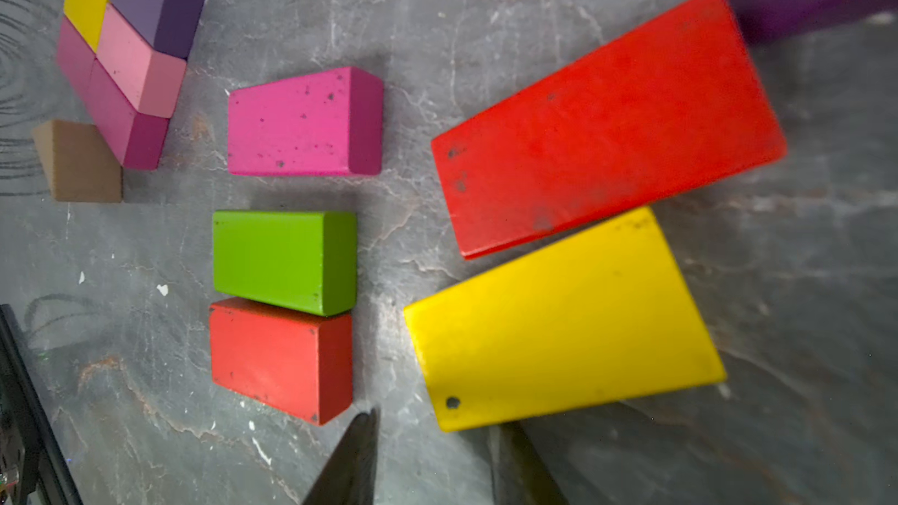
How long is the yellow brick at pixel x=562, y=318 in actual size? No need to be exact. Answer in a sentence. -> In the real world, the longest dimension of the yellow brick at pixel x=562, y=318 is about 0.06 metres.
